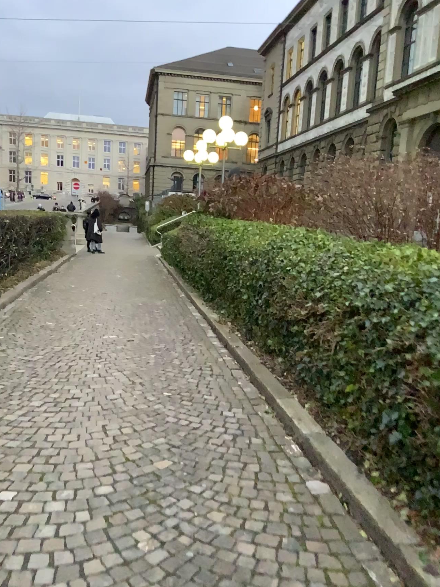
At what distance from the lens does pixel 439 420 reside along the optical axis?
260 centimetres

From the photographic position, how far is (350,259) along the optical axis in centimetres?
455

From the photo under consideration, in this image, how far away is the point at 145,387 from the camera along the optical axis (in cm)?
459

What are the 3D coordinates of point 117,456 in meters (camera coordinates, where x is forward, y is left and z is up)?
(3.26, 0.62, -0.98)

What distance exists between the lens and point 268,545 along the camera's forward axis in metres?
2.45

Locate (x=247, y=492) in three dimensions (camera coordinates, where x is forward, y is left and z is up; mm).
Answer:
(2936, -152, -1076)

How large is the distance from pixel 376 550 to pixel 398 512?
0.32 meters

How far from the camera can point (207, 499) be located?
2.82m

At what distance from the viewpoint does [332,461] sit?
3.19 m

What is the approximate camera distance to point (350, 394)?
3.56 metres

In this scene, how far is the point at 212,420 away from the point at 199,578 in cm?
176

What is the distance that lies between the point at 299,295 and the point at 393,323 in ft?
5.53

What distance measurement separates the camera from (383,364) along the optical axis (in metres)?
3.26

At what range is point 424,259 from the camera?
3.78m

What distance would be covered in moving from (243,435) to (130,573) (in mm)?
1583

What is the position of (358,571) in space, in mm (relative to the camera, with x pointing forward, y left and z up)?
(2298, -585, -1177)

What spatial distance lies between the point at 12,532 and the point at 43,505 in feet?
0.80

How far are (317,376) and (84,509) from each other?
2134mm
